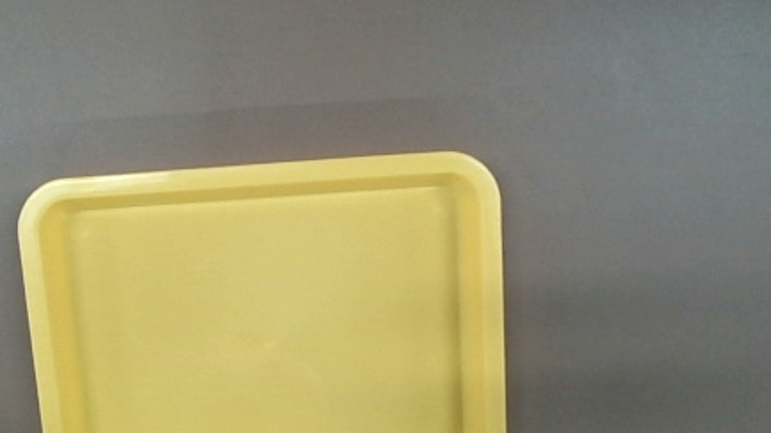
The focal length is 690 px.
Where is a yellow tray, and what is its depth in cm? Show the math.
Pixel: (264, 350)
Endpoints: (34, 362), (504, 330)
Span in the image = sqrt((504 - 34)^2 + (362 - 330)^2) = 471 px
True span: about 33.5 cm
Depth = focal length * true span / span in the image = 690 * 33.5 / 471 = 49.1 cm
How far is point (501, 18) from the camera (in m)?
0.48
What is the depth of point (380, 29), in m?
0.48
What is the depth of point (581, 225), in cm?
50.3
